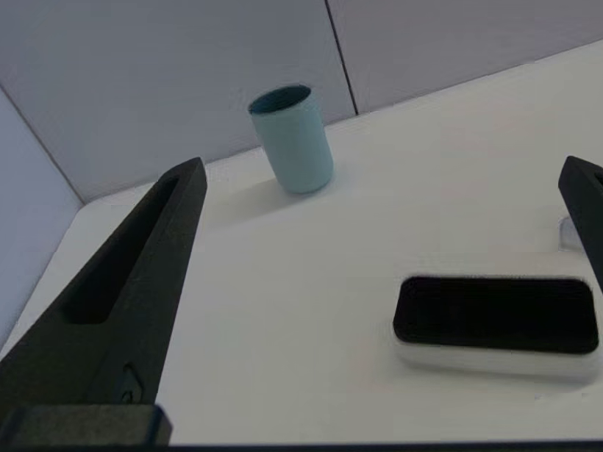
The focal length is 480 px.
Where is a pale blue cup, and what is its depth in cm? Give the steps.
Position in the image: (292, 137)
Edges: (275, 88), (314, 192)
Size in pixels = √((314 - 275)² + (192 - 88)²) = 111 px
True size ≈ 12.4 cm
Depth = focal length · true size / size in pixels = 480 · 12.4 / 111 = 53.6 cm
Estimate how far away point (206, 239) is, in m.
0.52
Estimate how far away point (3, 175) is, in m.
0.54
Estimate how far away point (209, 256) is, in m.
0.50
